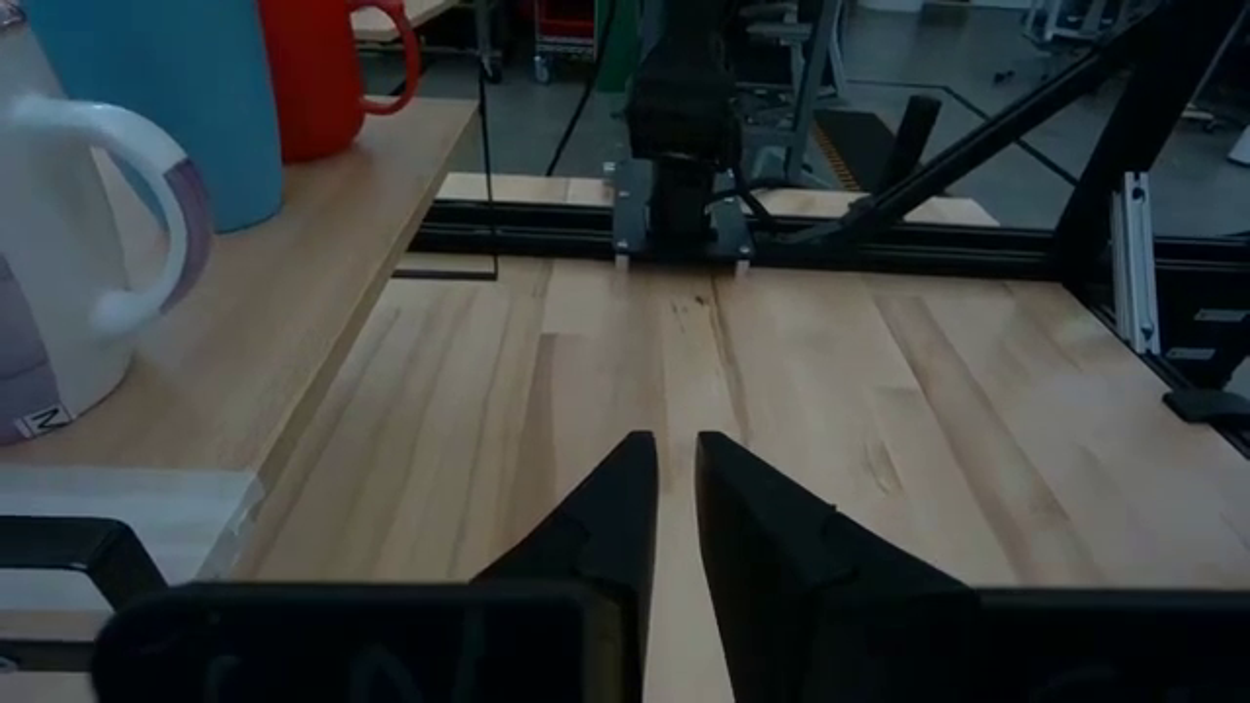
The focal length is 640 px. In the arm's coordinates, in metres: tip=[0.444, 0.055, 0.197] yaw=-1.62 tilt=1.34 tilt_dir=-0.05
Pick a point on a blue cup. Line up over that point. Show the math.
Blue cup: at (163, 57)
Going straight down, the gripper lands: below the image
Offset right in the image ≈ -0.185 m
Offset up in the image ≈ 0.173 m
Image right, in the arm's axes = (cos(yaw), sin(yaw)) = (cos(-1.62), sin(-1.62)) = (-0.049, -0.999)
Image up, in the arm's axes = (-sin(yaw), cos(yaw)) = (0.999, -0.049)
Move = offset right × image right + offset up × image up = -0.185 × (-0.049, -0.999) + 0.173 × (0.999, -0.049) = (0.182, 0.176) m
New position = tip + move = (0.444, 0.055) + (0.182, 0.176) = (0.626, 0.231) m
Distance to move = √(0.182² + 0.176²) = 0.253 m
Lined up before moving (within 0.02 m)? 0.253 ≥ 0.02, so no
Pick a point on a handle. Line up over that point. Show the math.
Handle: at (106, 125)
Going straight down, the gripper lands: below the image
Offset right in the image ≈ -0.138 m
Offset up in the image ≈ 0.076 m
Image right, in the arm's axes = (cos(yaw), sin(yaw)) = (cos(-1.62), sin(-1.62)) = (-0.049, -0.999)
Image up, in the arm's axes = (-sin(yaw), cos(yaw)) = (0.999, -0.049)
Move = offset right × image right + offset up × image up = -0.138 × (-0.049, -0.999) + 0.076 × (0.999, -0.049) = (0.083, 0.134) m
New position = tip + move = (0.444, 0.055) + (0.083, 0.134) = (0.527, 0.189) m
Distance to move = √(0.083² + 0.134²) = 0.158 m
Lined up before moving (within 0.02 m)? 0.158 ≥ 0.02, so no
